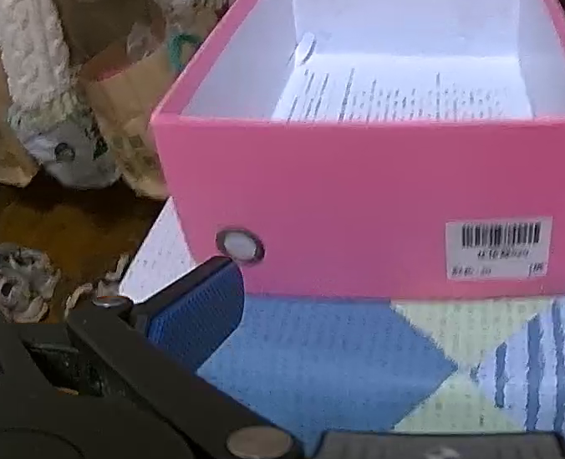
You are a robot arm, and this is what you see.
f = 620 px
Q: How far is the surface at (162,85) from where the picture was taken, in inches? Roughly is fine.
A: 45 in
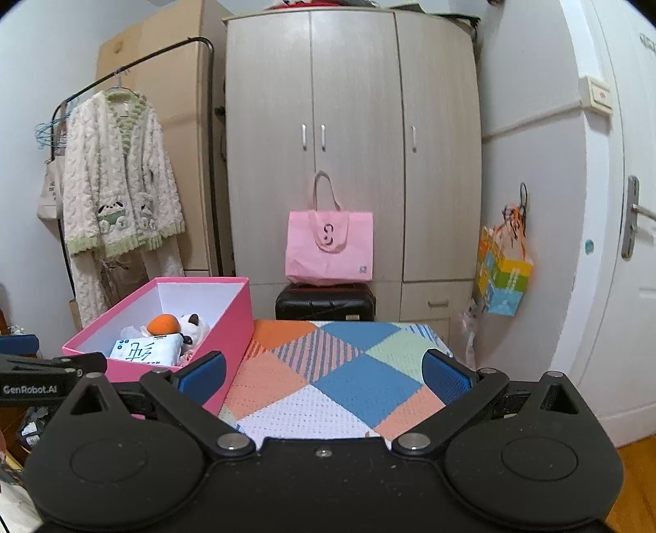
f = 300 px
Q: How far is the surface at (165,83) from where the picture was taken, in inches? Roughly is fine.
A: 42 in
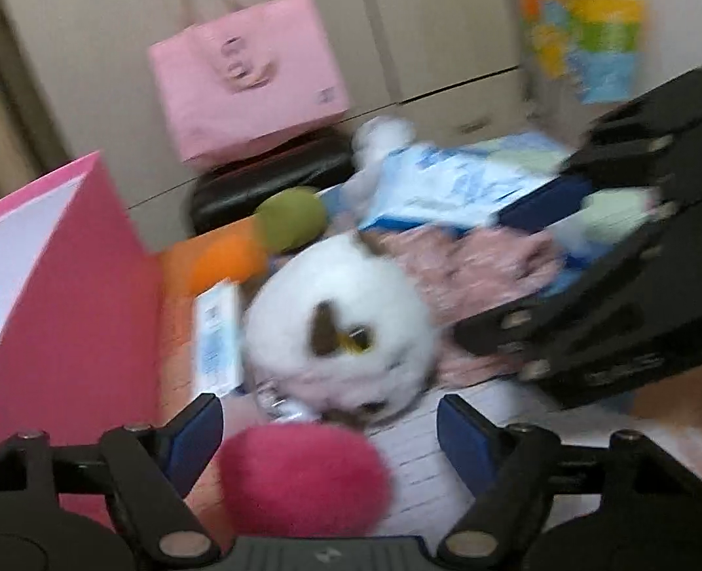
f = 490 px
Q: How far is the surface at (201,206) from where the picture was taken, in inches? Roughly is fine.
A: 32 in
